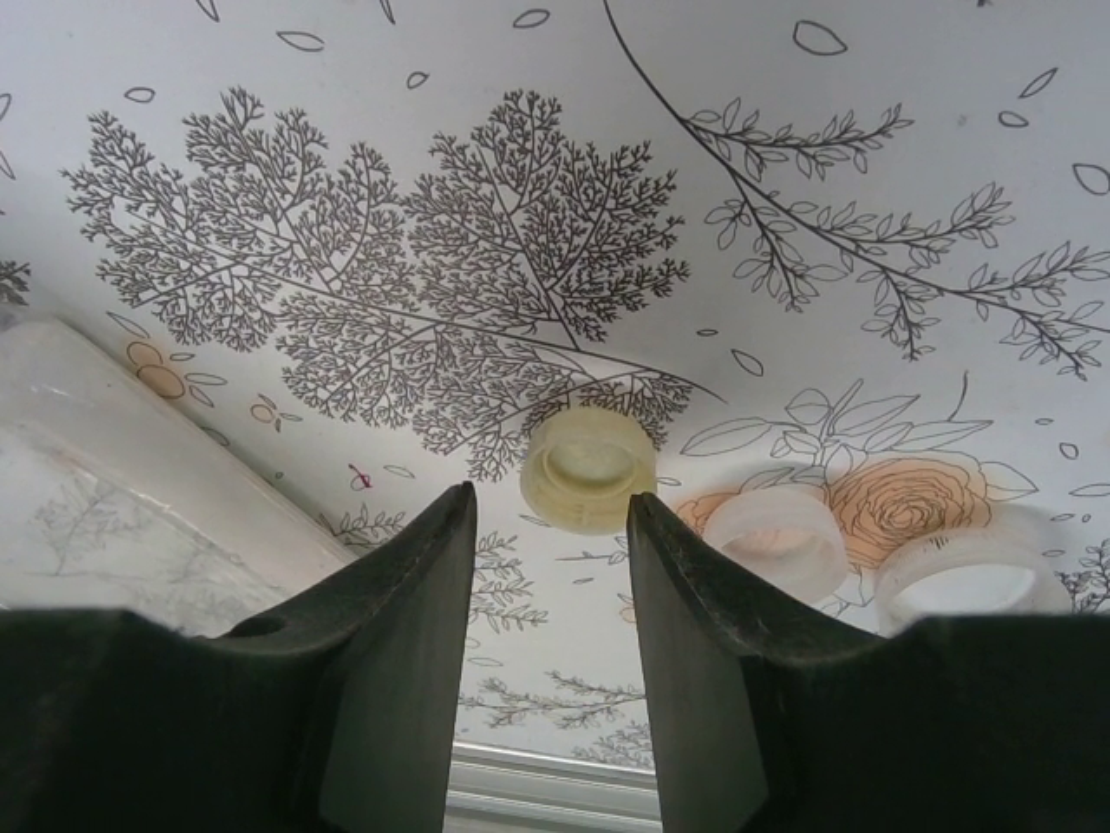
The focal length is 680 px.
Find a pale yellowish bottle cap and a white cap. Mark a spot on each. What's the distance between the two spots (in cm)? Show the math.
Pale yellowish bottle cap: pixel (592, 455), depth ~ 15.7 cm
White cap: pixel (776, 530), depth ~ 16.0 cm
Offset across the image ~ 4.7 cm
Depth offset = 16.0 - 15.7 = 0.3 cm
Distance = sqrt(offset across the image**2 + depth offset**2) = sqrt(4.7**2 + 0.3**2) = 4.7 cm
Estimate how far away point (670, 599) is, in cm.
9.1
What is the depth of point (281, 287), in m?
0.141
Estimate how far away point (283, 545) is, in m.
0.192
